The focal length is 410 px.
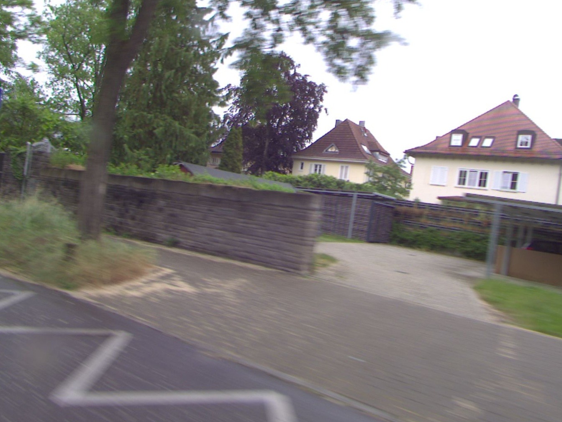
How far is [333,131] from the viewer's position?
50.0 m

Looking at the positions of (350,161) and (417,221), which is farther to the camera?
(350,161)

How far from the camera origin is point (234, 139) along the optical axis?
3124 centimetres

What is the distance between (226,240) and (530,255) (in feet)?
36.6

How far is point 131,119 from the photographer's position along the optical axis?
79.3 feet

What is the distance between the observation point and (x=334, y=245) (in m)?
17.1

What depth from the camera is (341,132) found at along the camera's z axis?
4932 centimetres

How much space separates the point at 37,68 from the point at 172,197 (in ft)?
18.1

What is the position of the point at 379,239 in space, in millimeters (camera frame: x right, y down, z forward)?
(5394, 1491, 22388)

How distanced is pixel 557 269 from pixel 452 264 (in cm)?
368

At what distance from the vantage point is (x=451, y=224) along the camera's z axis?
72.1ft

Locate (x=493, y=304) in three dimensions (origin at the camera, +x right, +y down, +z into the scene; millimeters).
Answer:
(4502, 1893, 8665)

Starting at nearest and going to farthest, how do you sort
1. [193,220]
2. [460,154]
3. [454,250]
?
[193,220] < [454,250] < [460,154]

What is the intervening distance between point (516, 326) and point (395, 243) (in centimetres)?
1637

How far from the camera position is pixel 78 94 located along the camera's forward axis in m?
29.6

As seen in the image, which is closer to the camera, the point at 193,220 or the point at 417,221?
the point at 193,220

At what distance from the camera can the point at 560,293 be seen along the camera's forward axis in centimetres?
1119

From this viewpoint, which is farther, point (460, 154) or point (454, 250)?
point (460, 154)

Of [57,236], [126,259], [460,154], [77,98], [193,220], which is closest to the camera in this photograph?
[126,259]

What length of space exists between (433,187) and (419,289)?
29.7 m

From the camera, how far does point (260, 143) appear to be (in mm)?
49248

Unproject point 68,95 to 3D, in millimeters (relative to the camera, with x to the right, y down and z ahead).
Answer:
(-16749, -8727, 32877)

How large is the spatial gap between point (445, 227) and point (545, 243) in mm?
5455
